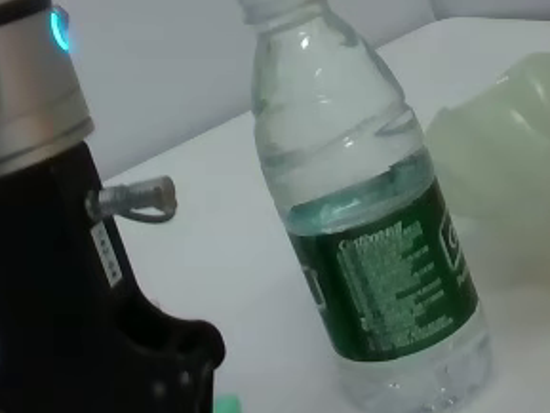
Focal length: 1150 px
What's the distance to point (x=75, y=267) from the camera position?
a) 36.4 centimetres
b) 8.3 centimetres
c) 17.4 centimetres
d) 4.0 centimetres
a) 36.4 centimetres

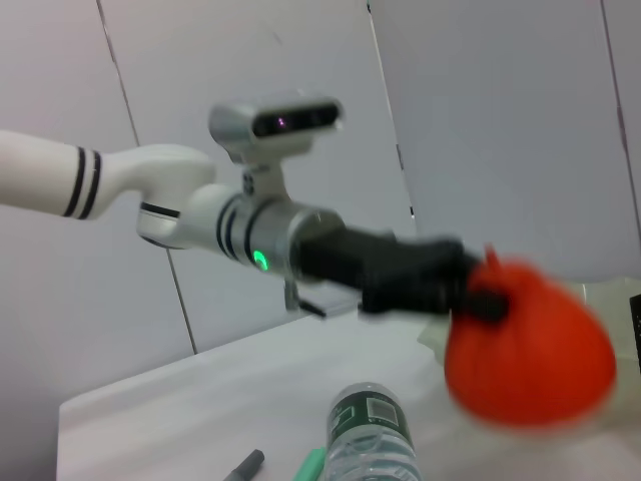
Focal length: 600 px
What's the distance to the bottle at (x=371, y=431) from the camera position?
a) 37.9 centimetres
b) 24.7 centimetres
a) 37.9 centimetres

